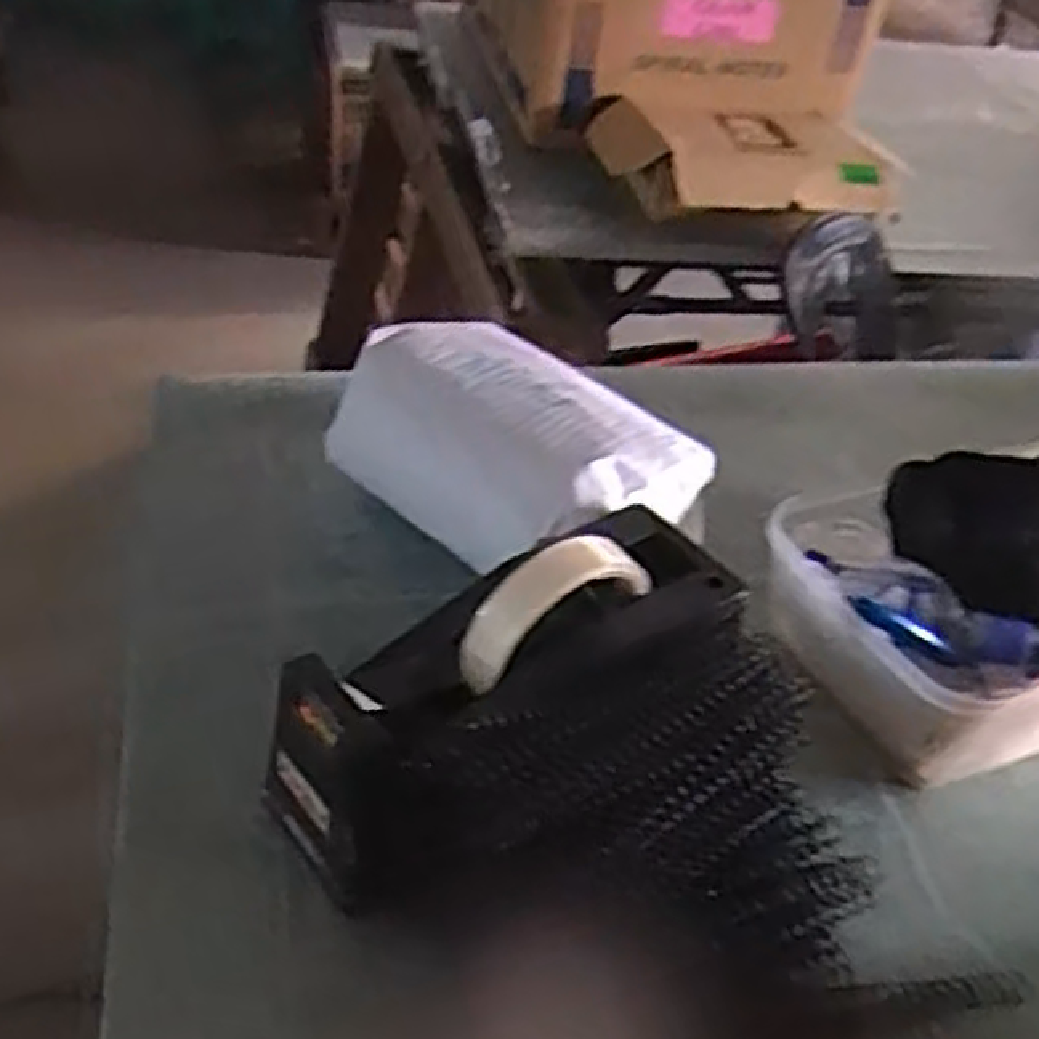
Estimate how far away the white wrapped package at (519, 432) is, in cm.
61.5
